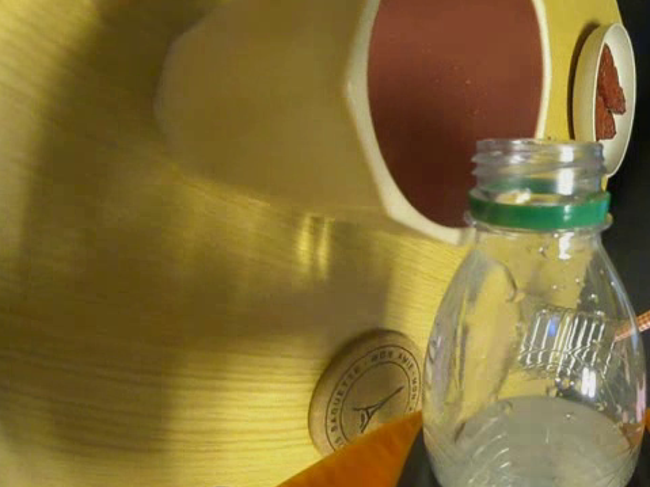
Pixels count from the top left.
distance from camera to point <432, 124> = 0.132 m
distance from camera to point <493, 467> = 0.093 m
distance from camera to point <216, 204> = 0.193 m
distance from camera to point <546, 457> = 0.085 m
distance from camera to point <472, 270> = 0.096 m
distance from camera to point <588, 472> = 0.082 m
